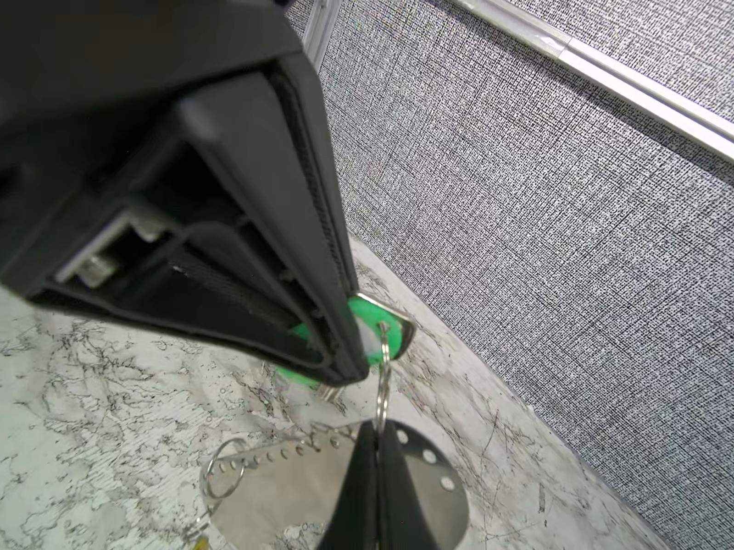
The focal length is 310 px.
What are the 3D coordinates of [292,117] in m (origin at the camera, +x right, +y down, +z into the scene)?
(-0.016, -0.031, 0.065)

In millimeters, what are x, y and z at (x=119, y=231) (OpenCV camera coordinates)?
(-43, -7, 56)

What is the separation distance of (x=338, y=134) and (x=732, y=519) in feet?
3.211

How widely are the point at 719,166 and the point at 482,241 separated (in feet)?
1.108

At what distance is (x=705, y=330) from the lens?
0.446m

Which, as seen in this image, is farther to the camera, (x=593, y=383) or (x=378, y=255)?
(x=378, y=255)

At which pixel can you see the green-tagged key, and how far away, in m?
[382,328], 0.090 m

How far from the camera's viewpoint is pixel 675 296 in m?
0.458

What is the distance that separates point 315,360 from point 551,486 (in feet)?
1.824

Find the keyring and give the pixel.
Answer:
[225, 469]

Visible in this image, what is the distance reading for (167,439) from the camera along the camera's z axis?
0.300 m

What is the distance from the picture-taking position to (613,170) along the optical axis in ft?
1.528

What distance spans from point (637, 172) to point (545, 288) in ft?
0.721

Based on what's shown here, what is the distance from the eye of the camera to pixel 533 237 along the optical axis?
55.6 cm

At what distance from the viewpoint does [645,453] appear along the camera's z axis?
52.1 cm

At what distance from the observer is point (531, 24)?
459 mm

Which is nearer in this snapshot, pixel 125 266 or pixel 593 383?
pixel 125 266

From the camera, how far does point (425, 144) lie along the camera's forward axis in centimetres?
63.3

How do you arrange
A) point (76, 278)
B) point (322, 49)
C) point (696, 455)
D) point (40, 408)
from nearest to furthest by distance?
point (76, 278), point (40, 408), point (696, 455), point (322, 49)
